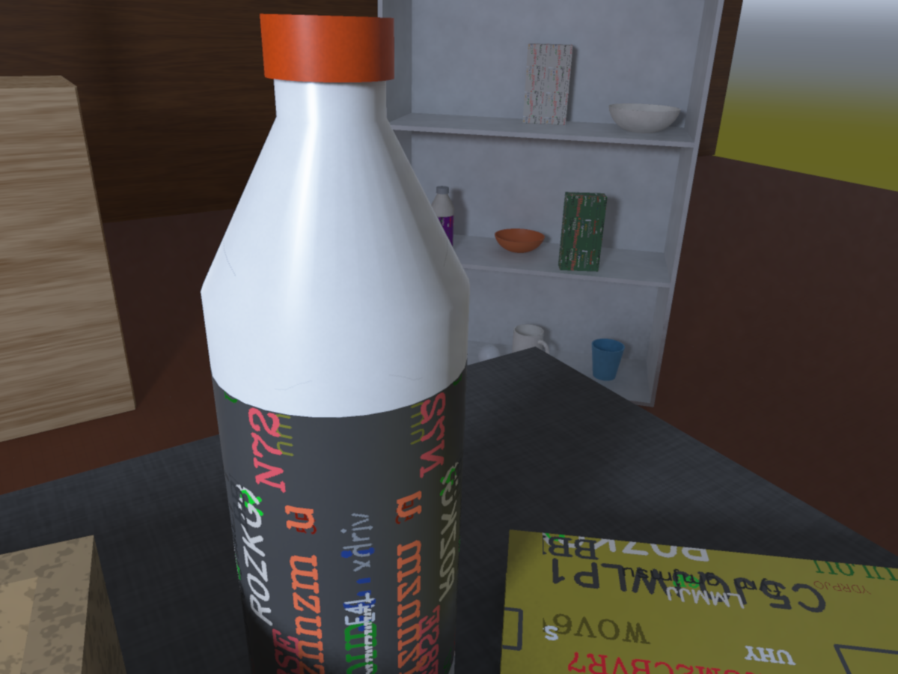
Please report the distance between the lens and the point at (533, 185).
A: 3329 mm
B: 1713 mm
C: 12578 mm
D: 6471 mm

B

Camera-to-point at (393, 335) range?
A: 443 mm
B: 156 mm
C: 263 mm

B

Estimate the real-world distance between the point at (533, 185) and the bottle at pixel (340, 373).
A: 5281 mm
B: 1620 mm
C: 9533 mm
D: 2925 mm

B

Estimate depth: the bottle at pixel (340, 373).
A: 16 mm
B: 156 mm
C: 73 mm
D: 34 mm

B

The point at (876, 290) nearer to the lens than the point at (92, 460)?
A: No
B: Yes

A

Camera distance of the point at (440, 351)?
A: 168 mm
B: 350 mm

A

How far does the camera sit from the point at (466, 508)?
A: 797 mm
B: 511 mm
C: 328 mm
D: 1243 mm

C

